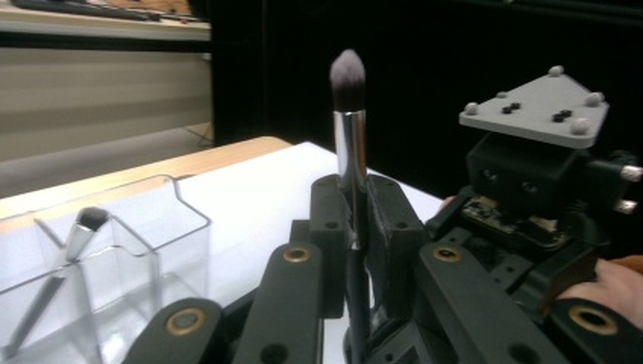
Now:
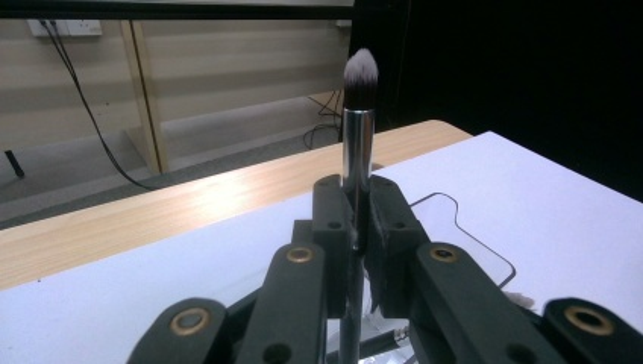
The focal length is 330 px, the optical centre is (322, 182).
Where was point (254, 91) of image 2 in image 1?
[117, 125]
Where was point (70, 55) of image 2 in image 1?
out of view
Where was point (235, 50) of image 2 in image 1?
[89, 83]
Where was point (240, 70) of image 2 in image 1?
[98, 103]
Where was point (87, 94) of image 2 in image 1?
out of view
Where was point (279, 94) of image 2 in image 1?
[149, 127]
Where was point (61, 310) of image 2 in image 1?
out of view
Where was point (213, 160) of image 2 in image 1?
hidden
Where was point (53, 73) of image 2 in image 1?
out of view
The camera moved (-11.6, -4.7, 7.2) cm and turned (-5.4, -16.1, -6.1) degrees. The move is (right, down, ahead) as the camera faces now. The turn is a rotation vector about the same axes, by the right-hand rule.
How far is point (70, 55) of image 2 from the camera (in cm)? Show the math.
Same point in image 1: out of view, so can't triangulate
Estimated depth: about 100.7 cm
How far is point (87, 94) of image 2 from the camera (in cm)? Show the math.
Same point in image 1: out of view, so can't triangulate
Estimated depth: about 109.0 cm
